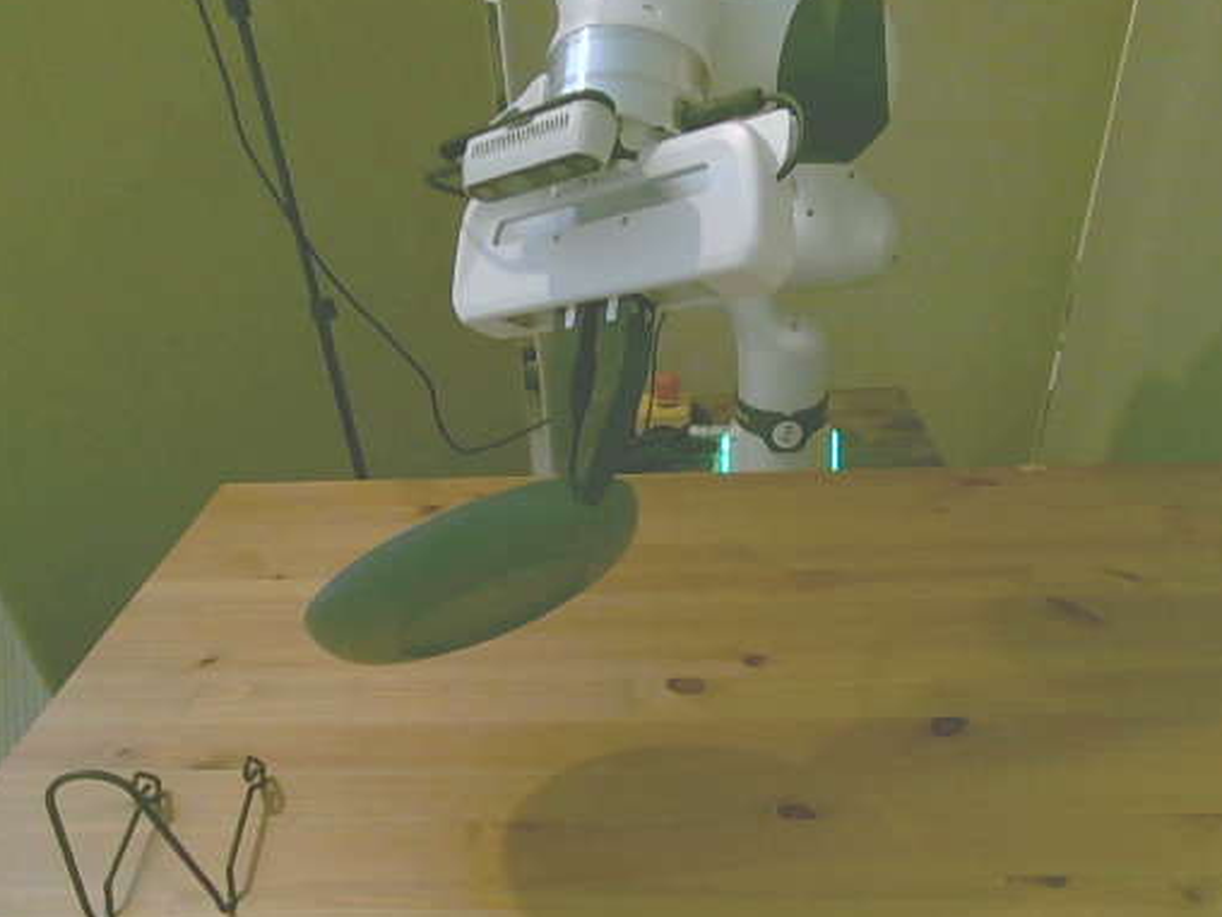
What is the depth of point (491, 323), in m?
0.529
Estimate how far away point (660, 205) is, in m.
0.434
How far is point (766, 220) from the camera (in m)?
0.402
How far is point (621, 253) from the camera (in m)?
0.444
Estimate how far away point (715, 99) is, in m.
0.440
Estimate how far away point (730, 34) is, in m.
0.513
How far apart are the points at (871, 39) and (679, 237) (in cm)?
18.5
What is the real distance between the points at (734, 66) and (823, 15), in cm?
5.2
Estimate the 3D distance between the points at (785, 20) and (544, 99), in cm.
14.9
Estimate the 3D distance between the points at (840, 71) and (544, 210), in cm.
17.8
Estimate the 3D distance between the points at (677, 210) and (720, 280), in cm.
3.7
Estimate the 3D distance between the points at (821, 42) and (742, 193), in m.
0.154
